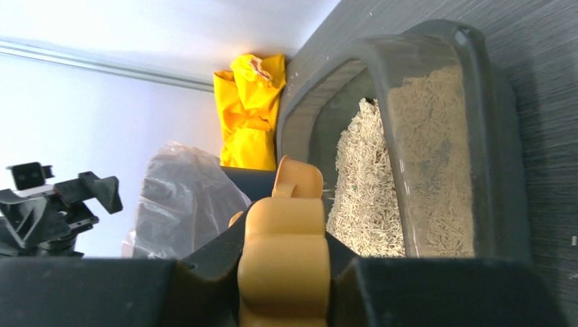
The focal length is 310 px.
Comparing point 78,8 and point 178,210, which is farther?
point 78,8

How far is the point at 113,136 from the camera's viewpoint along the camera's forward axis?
0.901 m

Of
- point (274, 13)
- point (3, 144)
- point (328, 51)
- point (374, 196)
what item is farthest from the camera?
point (3, 144)

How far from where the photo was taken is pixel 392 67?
7.02 inches

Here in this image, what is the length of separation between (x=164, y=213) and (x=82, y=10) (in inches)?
22.80

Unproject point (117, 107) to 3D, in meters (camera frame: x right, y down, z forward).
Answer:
(-0.509, -0.167, 0.912)

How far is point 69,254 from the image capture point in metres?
0.519

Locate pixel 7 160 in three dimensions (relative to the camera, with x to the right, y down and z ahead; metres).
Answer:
(-0.753, -0.007, 0.807)

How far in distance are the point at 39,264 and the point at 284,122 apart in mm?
320

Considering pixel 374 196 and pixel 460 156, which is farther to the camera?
pixel 374 196

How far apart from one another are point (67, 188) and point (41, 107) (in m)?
0.512

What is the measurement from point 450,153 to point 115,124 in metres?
0.959

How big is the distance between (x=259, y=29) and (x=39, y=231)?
54.5 centimetres

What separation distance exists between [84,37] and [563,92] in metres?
0.938

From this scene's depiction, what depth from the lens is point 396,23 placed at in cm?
36.5

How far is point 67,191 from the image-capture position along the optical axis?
497mm

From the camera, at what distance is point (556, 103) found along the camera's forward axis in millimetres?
194

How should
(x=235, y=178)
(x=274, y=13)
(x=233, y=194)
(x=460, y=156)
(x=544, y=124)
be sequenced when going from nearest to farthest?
(x=460, y=156)
(x=544, y=124)
(x=233, y=194)
(x=235, y=178)
(x=274, y=13)

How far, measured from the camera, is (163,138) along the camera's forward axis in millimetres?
948

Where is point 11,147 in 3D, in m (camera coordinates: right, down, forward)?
(-0.748, -0.044, 0.814)

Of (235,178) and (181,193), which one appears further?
(235,178)

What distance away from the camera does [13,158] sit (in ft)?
2.665

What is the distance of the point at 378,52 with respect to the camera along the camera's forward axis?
0.185m
